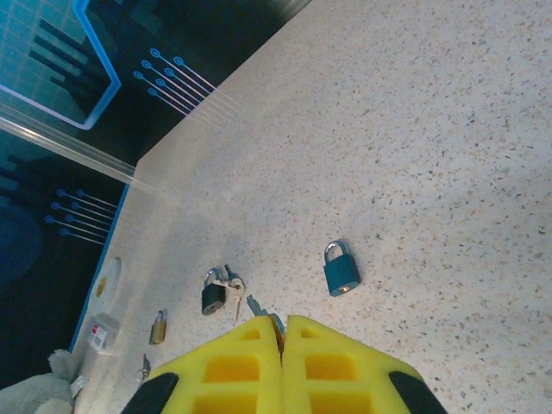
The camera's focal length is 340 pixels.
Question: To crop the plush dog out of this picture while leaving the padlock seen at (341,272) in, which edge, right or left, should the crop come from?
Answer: left

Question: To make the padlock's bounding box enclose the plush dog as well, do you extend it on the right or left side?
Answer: left

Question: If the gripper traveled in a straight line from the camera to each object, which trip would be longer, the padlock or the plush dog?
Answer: the plush dog

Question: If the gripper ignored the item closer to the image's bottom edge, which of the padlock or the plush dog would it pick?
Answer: the padlock

